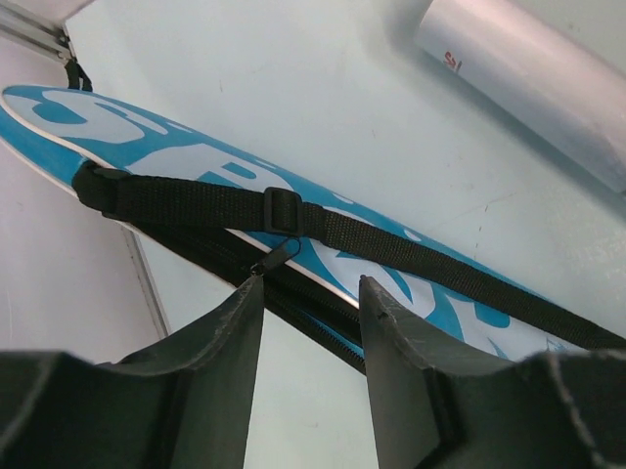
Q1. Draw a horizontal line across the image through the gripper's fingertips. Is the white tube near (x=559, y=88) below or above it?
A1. above

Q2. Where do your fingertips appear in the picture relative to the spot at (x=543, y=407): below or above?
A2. above

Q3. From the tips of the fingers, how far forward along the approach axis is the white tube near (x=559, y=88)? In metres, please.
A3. 0.178

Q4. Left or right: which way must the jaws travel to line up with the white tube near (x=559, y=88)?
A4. right

